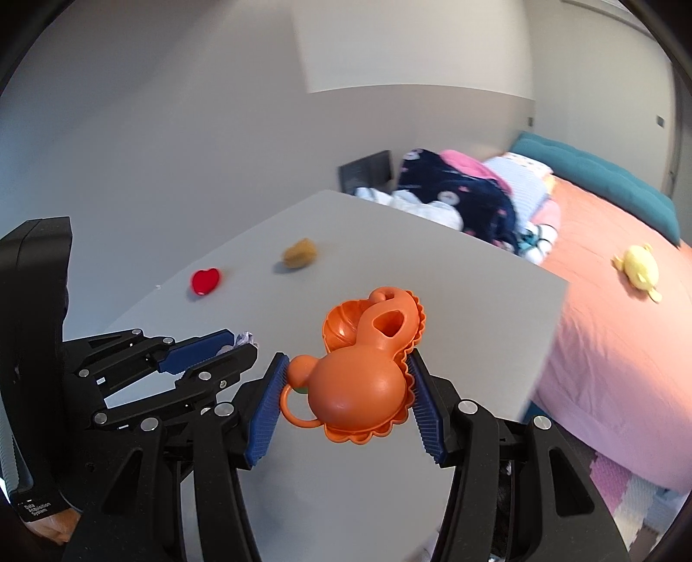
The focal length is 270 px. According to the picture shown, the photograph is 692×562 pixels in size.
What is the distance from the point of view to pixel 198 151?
1.079ft

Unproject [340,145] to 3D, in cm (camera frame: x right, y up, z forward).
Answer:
(-1.1, 31.5, 51.1)

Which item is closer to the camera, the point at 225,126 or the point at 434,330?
the point at 434,330

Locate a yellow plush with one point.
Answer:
(639, 271)

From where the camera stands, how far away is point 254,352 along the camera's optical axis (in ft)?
0.523

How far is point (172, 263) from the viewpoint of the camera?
1.255ft

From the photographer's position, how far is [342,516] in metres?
0.138

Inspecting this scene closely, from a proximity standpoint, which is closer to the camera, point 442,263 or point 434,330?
point 434,330

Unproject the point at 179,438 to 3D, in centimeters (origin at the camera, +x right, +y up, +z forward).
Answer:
(-5.3, -4.7, 6.2)

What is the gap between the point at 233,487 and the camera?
45 millimetres

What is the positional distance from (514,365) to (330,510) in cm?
19.9

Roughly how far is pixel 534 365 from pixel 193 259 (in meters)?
0.511

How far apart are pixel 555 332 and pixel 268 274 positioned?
36.1 cm

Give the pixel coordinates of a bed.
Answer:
(605, 302)

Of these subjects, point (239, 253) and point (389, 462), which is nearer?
point (389, 462)

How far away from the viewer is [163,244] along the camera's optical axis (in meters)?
0.357

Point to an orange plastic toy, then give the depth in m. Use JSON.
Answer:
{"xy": [363, 376], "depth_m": 0.089}

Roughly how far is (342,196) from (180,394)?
47.5cm

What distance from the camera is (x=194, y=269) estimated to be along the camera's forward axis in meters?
0.395

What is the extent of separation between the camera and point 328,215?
17.71 inches
